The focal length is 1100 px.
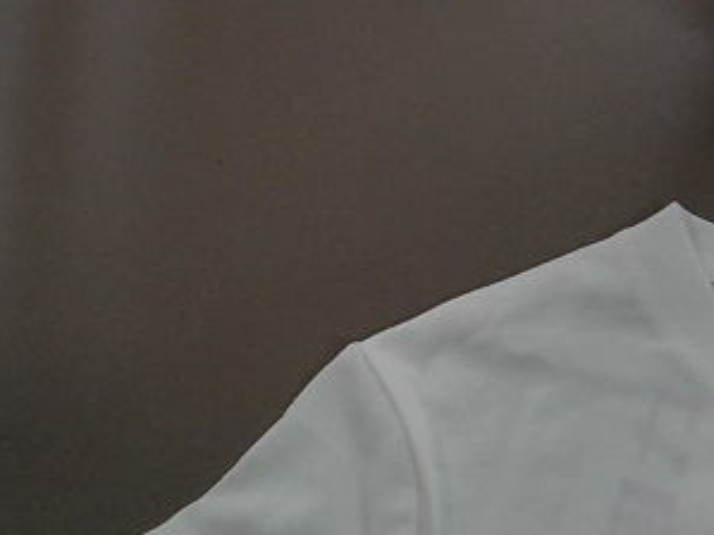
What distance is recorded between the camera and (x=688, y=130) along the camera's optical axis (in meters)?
0.43

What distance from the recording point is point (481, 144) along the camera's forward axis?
437mm

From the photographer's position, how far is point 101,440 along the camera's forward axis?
38.8cm

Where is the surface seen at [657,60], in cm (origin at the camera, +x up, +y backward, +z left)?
(8.5, -45.0, -12.3)

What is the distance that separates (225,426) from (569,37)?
0.21 m

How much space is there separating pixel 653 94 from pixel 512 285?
0.345 ft

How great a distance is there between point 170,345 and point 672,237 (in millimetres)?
189

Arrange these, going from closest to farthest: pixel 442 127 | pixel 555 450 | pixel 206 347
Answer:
pixel 555 450 < pixel 206 347 < pixel 442 127

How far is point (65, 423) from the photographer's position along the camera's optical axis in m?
0.39

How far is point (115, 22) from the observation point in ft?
1.57

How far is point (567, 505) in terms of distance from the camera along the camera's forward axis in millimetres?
365

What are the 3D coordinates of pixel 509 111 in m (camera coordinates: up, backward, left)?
(0.063, -0.443, -0.062)

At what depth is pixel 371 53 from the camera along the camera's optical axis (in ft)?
1.51

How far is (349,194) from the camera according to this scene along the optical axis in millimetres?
430

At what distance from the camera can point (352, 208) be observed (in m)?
0.43

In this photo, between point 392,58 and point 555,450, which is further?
point 392,58

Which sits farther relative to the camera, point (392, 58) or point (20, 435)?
point (392, 58)

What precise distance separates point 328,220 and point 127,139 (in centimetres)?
9.2

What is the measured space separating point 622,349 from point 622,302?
0.062ft

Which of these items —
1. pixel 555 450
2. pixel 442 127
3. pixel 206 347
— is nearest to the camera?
pixel 555 450

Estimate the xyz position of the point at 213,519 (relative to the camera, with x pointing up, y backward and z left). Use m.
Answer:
(-0.084, -0.370, 0.048)

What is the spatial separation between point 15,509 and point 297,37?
22.1 centimetres

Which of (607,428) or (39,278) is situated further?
(39,278)
